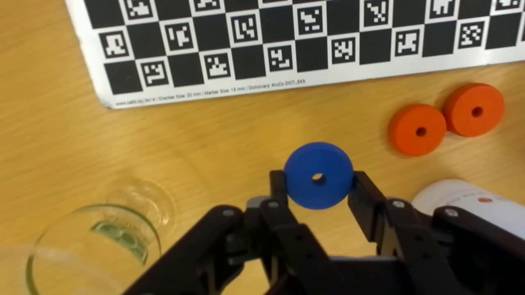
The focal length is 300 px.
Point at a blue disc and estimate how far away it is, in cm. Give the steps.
Position in the image: (305, 176)
Edge pixels: (315, 142), (323, 209)
Span in the image = sqrt((323 - 315)^2 + (209 - 142)^2) = 67 px
Real span ≈ 4.0 cm
Distance from the camera = focal length * real span / span in the image = 300 * 4.0 / 67 = 17.9 cm
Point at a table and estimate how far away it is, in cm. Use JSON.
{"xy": [205, 135], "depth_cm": 21.3}
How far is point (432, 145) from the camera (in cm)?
20.8
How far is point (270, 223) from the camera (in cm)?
11.0
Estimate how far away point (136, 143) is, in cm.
21.4
